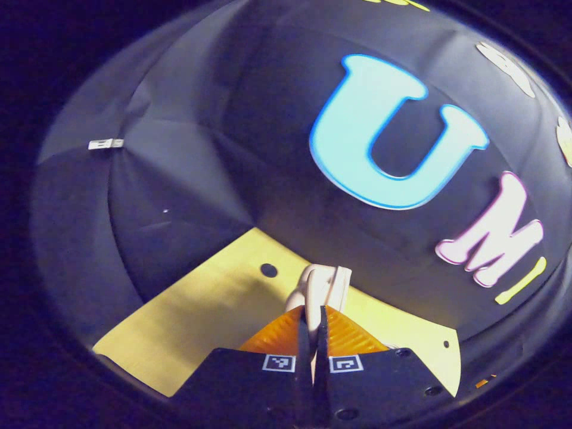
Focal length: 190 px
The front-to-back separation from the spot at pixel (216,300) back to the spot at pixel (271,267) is 17.3 centimetres.
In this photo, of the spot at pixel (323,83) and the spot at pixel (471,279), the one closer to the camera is the spot at pixel (323,83).
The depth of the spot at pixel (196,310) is 35.6 centimetres.
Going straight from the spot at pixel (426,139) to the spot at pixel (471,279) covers 48.2 centimetres.
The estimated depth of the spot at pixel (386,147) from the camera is 28.8 centimetres.
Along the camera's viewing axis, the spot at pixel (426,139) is 23.9 centimetres out.
